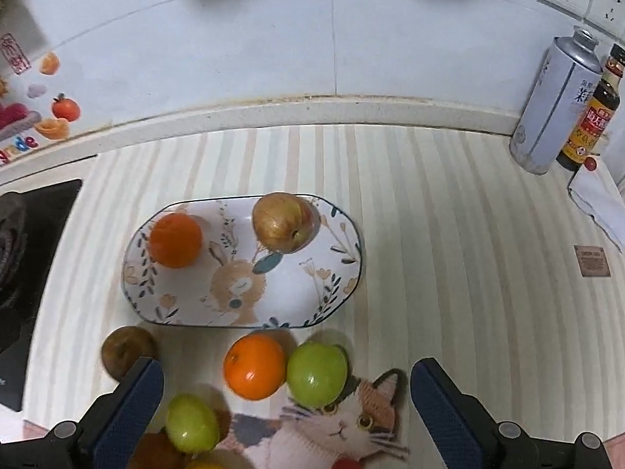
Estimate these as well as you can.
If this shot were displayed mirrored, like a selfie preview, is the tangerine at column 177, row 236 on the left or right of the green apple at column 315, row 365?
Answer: right
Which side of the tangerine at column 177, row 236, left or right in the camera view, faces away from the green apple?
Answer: left
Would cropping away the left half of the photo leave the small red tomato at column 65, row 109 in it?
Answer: no
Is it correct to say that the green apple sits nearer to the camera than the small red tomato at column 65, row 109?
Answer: yes
